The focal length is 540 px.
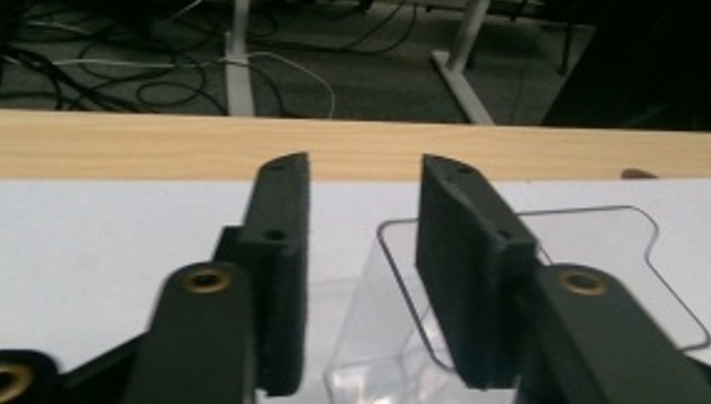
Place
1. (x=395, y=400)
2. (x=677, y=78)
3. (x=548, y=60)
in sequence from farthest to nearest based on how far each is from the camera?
(x=548, y=60) > (x=677, y=78) > (x=395, y=400)

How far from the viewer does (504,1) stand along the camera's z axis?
7.617 ft

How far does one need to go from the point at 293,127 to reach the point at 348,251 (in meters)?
0.151

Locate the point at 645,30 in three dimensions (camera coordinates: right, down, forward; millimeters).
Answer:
(656, -388, 1242)

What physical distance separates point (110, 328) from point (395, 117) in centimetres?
143.0

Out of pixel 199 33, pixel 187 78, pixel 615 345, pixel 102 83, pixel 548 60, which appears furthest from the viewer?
pixel 548 60

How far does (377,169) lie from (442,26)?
1.931 meters

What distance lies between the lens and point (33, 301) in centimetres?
24.9

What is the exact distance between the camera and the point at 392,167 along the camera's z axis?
16.74 inches

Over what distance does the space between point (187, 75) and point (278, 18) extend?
504 mm

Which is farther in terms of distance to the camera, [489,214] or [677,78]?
[677,78]

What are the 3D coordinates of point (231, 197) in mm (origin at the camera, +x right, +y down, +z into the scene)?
(-78, -3, 333)

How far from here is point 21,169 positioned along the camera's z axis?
0.337 meters

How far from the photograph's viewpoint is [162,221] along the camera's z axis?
30.5 cm

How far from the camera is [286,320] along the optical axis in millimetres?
78

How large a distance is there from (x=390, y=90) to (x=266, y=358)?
1.708 meters

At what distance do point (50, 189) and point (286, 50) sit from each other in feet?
5.101

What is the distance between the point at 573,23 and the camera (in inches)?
89.49

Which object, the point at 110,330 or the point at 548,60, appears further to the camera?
the point at 548,60

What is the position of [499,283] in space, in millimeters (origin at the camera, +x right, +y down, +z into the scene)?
(21, 12, 80)

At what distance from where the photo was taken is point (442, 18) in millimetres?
2246

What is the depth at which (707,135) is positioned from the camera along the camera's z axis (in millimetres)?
590

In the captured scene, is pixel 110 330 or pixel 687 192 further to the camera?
pixel 687 192
